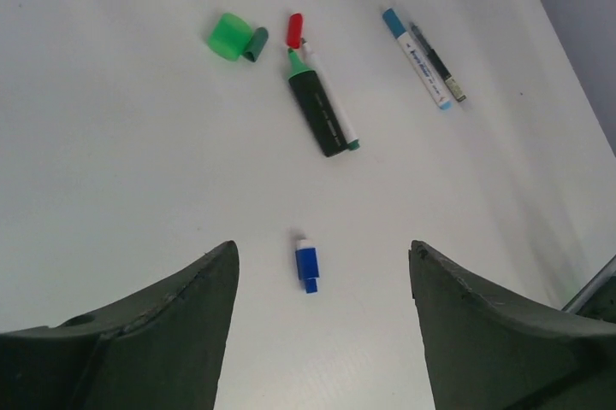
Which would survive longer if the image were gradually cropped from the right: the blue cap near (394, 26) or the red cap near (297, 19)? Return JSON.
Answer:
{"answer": "the red cap"}
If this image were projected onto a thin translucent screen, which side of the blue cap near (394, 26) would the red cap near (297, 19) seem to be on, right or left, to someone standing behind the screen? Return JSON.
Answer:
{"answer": "right"}
